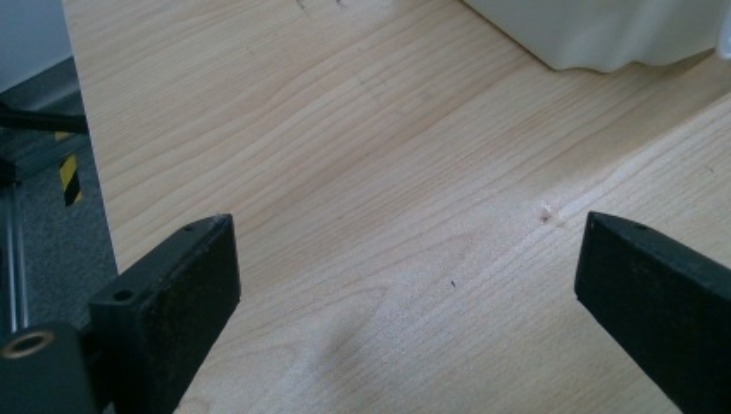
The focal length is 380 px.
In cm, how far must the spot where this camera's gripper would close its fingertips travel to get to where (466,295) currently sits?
4.5

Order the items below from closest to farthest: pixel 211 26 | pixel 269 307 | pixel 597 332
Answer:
pixel 597 332 → pixel 269 307 → pixel 211 26

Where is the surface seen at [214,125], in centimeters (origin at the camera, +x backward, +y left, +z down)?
(-20.2, 8.2, -4.5)

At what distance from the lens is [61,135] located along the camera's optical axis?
3.683ft

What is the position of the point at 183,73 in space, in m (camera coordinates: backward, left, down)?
(-0.227, 0.111, -0.082)

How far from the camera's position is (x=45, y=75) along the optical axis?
121.5cm

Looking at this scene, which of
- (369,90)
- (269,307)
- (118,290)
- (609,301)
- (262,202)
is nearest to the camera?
(118,290)

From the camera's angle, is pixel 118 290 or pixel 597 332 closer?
pixel 118 290

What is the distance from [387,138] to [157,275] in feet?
0.42

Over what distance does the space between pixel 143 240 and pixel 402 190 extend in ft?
0.40

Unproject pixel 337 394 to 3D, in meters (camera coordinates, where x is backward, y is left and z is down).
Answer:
(-0.131, 0.010, 0.066)

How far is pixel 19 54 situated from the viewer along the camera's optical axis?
3.755 ft

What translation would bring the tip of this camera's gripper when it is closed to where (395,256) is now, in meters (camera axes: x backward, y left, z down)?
(-0.037, -0.002, 0.012)

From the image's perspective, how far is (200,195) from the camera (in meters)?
0.18

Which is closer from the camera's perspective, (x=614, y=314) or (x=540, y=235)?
(x=614, y=314)

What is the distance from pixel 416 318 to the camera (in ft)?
0.45

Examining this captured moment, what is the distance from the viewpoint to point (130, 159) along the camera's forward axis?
201mm

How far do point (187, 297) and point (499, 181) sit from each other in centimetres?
12.7

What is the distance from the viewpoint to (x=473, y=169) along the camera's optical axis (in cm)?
16.2

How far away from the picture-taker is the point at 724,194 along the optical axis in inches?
5.42

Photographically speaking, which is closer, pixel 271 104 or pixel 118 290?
pixel 118 290

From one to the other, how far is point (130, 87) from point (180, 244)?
201 millimetres

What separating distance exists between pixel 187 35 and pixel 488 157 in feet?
0.69

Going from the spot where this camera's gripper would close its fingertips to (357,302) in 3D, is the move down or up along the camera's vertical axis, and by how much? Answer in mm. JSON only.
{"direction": "down", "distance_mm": 29}

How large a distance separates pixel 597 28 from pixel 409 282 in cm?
12.9

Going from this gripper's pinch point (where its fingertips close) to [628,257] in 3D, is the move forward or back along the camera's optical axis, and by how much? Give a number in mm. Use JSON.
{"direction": "back", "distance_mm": 37}

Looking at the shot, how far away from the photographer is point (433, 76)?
0.625 ft
